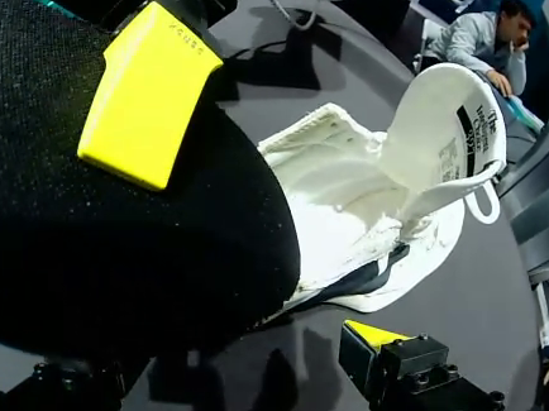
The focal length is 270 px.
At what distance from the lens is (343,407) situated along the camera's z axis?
15.5cm

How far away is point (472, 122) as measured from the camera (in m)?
0.085

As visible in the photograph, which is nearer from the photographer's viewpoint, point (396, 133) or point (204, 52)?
point (204, 52)

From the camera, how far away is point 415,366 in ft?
0.205

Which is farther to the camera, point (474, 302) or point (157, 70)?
point (474, 302)

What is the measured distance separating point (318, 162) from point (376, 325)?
0.466 ft

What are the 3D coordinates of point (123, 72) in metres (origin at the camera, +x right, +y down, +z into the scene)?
(-0.028, -0.026, 0.041)

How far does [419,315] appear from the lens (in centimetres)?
20.3

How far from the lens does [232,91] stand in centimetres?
30.6

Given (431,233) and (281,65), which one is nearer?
(431,233)

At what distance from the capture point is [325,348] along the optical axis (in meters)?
0.179

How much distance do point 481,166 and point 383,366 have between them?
0.269 feet

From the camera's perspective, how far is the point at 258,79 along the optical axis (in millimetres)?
329

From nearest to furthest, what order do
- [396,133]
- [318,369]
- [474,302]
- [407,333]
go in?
[396,133] < [318,369] < [407,333] < [474,302]

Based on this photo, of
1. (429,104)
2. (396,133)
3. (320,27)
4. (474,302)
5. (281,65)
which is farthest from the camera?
(320,27)

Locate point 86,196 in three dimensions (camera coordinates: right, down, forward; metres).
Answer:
(-0.032, -0.002, 0.038)

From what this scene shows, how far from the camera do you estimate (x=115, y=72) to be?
0.041m

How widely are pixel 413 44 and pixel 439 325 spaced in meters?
3.004

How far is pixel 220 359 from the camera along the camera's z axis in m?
0.162

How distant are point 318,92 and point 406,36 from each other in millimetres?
2864

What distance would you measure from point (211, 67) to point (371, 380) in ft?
0.360

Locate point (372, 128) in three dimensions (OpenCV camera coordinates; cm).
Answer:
(12.6, -10.0, 31.8)

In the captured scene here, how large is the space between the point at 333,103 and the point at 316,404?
1.089 feet
